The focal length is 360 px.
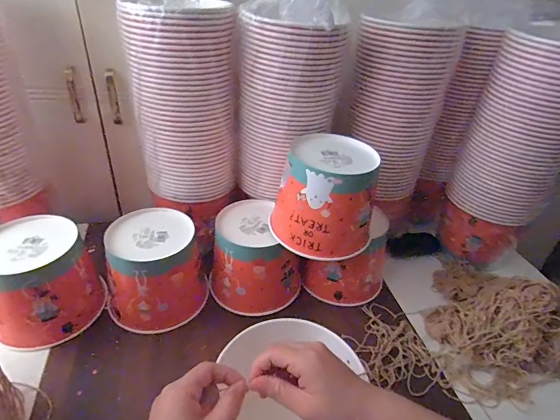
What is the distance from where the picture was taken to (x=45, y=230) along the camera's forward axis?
564mm

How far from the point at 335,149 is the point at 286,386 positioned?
34.8cm

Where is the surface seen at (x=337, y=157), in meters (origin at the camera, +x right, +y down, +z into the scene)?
(0.085, -0.079, 0.539)

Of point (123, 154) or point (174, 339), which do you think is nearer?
point (174, 339)

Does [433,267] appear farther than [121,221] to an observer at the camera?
Yes

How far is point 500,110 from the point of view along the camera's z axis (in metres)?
0.665

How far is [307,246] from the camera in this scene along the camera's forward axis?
538 millimetres

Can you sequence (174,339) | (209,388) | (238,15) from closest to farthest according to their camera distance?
(209,388), (238,15), (174,339)

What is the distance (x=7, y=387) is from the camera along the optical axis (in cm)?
45.7

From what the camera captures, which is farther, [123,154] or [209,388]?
[123,154]

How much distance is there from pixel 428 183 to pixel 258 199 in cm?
37.5

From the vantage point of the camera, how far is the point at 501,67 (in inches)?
24.52

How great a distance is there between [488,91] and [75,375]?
2.687 feet

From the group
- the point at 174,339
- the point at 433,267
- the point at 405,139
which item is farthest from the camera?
the point at 433,267

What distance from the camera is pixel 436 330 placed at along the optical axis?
0.613m

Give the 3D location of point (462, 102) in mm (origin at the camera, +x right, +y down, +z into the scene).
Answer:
(357, -212, 710)

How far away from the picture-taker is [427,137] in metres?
0.648

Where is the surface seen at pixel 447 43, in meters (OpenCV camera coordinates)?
(0.259, -0.258, 0.559)

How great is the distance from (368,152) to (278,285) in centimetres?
26.9

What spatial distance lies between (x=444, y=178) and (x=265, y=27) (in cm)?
51.4

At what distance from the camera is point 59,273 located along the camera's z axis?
524mm

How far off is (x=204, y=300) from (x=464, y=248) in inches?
20.95

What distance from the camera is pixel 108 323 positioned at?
1.911ft
